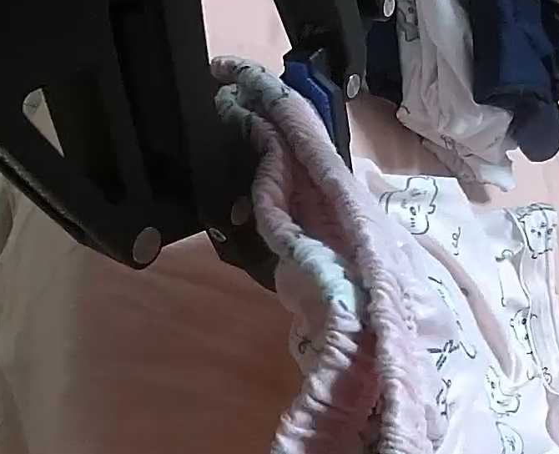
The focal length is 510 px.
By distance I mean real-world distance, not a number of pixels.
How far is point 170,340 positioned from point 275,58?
197mm

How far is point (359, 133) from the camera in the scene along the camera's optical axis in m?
0.336

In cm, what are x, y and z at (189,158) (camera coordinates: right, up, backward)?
(-1.7, 1.3, -9.6)

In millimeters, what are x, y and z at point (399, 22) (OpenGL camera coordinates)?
(68, 133, -308)

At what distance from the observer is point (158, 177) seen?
9.9cm

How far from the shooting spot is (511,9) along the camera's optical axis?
0.269 meters

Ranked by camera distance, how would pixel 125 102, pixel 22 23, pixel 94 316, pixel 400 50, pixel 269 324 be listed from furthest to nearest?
pixel 400 50 > pixel 269 324 > pixel 94 316 > pixel 125 102 > pixel 22 23

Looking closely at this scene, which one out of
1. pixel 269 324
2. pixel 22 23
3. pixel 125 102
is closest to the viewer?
pixel 22 23

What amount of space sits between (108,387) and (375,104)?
26.8 centimetres

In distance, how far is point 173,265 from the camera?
21.9 cm

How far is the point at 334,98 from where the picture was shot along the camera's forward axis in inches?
5.45

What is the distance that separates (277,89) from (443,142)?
0.258 metres

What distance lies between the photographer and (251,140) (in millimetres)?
121

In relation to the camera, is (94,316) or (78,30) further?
(94,316)

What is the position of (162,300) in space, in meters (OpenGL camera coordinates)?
(-0.048, -0.028, -0.208)

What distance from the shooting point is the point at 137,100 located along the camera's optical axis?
90 mm

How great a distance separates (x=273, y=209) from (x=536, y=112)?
0.266 metres

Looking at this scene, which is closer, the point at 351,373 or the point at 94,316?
the point at 351,373

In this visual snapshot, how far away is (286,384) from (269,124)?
0.137 metres

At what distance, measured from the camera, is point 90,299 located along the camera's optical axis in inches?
7.52

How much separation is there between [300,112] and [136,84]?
43 mm

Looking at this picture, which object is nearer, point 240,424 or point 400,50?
point 240,424

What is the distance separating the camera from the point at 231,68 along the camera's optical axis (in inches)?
5.17
